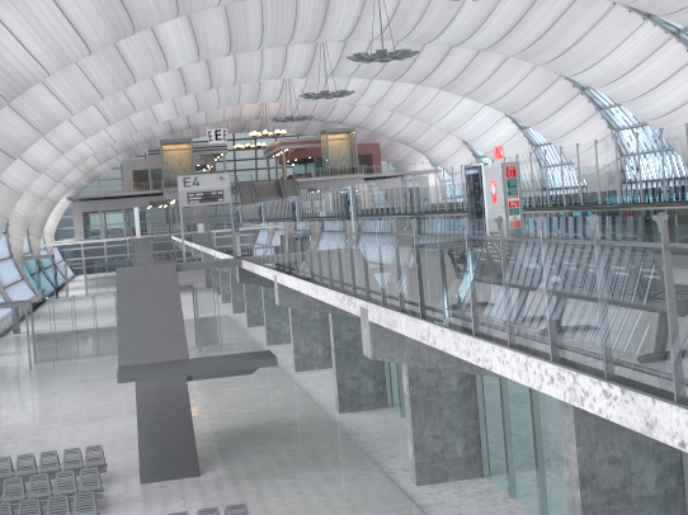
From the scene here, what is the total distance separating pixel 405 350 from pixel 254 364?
1177 cm

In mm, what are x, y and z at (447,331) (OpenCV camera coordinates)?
(1009, 719, 10969)

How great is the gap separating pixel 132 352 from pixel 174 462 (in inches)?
118

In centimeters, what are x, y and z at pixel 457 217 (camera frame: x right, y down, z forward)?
(277, -97, 2725)

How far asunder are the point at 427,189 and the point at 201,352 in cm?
2126

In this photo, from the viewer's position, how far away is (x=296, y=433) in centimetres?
3222

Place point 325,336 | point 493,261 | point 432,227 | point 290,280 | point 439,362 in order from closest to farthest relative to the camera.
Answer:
point 493,261 → point 432,227 → point 439,362 → point 290,280 → point 325,336

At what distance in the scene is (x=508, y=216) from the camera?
64.6 feet

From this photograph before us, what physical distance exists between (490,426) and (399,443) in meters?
5.61

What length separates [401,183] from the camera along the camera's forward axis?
39.3 metres

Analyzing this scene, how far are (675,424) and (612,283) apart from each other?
1.02m

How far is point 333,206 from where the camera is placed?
5366cm

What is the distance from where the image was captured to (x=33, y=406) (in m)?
41.6

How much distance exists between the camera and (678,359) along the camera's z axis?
613 cm

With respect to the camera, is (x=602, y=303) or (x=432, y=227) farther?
(x=432, y=227)

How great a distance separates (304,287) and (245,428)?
14014mm

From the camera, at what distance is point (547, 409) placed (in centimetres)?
2113

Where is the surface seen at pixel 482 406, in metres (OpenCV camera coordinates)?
(3.12, 3.33, 25.33)

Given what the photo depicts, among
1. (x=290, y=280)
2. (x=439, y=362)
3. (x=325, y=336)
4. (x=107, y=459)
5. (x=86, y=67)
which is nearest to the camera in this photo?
(x=439, y=362)

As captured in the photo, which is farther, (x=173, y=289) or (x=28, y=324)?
(x=28, y=324)

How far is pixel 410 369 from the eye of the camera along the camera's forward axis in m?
25.3

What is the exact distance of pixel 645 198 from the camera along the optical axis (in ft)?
66.7

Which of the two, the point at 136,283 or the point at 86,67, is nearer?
the point at 136,283
